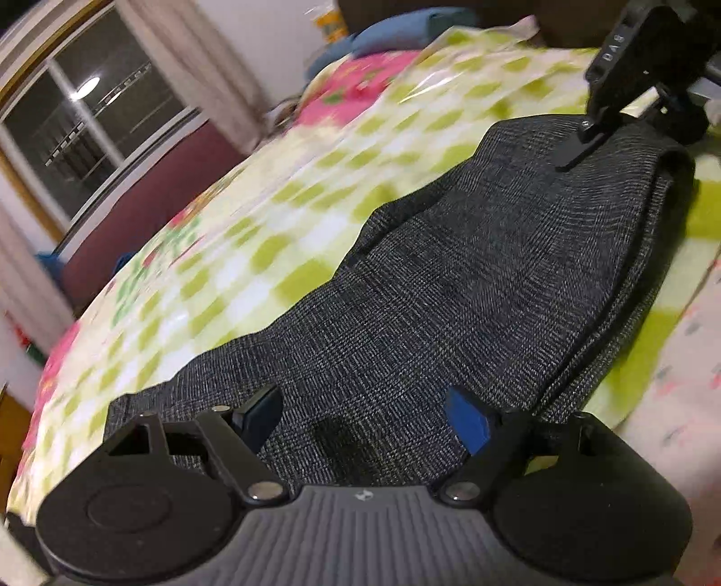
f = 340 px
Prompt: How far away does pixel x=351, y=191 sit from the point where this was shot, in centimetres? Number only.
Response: 39.7

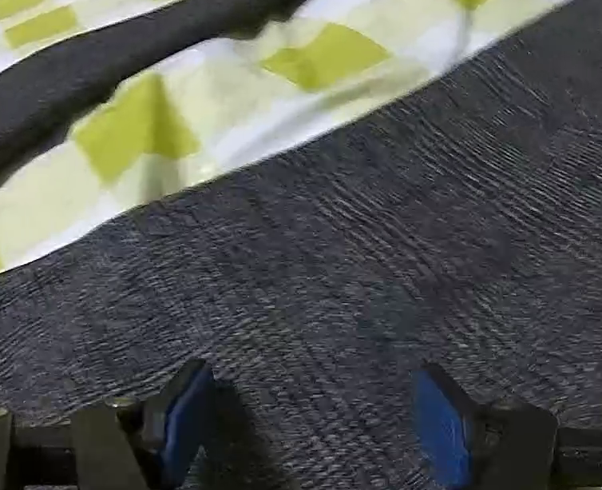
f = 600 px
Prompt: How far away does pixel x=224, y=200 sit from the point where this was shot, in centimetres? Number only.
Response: 19.8

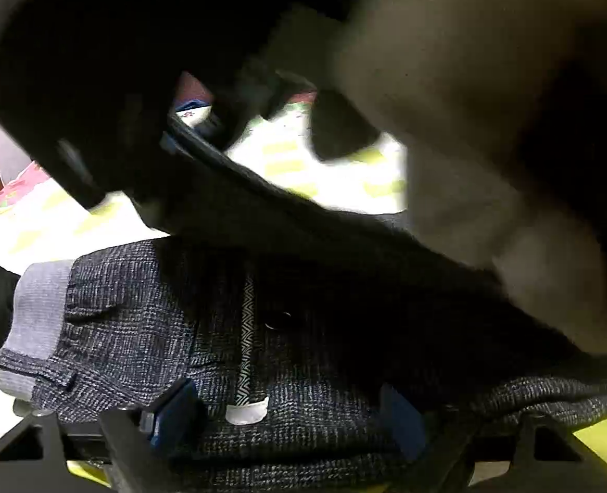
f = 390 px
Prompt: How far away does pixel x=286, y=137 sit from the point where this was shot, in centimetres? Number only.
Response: 64.5

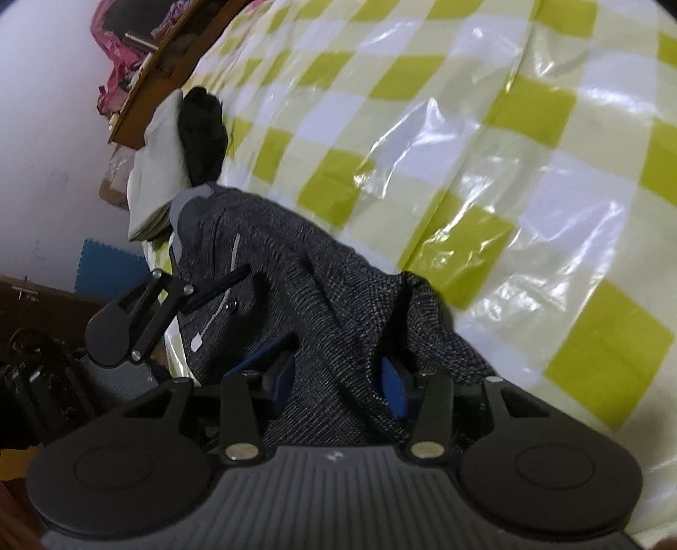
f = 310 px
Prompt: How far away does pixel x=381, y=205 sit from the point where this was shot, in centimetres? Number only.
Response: 20.4

